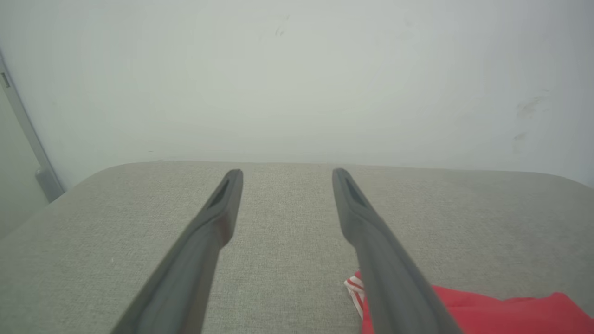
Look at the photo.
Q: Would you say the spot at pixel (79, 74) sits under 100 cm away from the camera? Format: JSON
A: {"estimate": true}
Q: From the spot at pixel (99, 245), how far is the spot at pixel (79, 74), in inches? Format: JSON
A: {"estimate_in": 22}
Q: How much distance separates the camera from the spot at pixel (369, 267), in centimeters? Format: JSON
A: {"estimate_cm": 7}
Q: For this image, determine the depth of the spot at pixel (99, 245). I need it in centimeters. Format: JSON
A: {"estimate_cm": 27}
